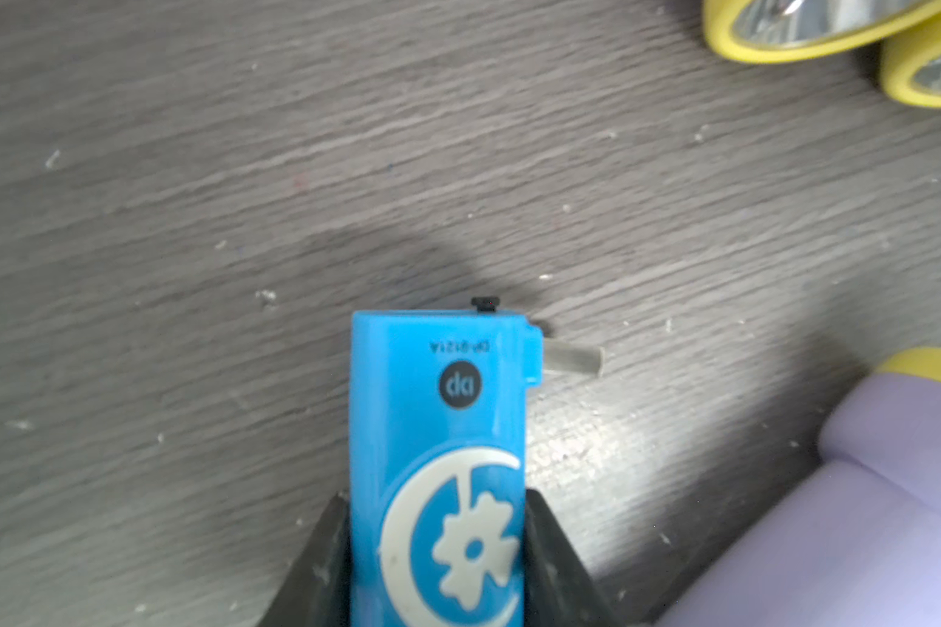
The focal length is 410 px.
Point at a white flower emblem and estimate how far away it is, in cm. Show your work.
Pixel: (476, 525)
Opposite edges: (441, 537), (512, 565)
Size in the image = sqrt((512 - 441)**2 + (565 - 537)**2) = 76 px
Physical size ~ 1.2 cm
Depth = focal length * physical size / size in the image = 410 * 1.2 / 76 = 6.5 cm
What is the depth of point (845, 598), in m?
0.083
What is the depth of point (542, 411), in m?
0.104
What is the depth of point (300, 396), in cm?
9.7
